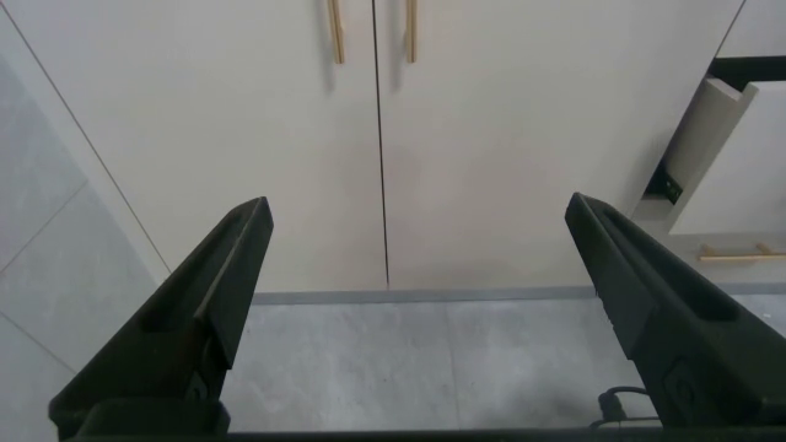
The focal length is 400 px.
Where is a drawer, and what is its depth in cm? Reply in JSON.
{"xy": [725, 161], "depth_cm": 52.0}
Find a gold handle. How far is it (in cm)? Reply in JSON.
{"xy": [337, 31], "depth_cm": 46.8}
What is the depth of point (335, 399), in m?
0.74
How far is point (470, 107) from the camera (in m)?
0.55
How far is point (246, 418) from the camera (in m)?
0.71
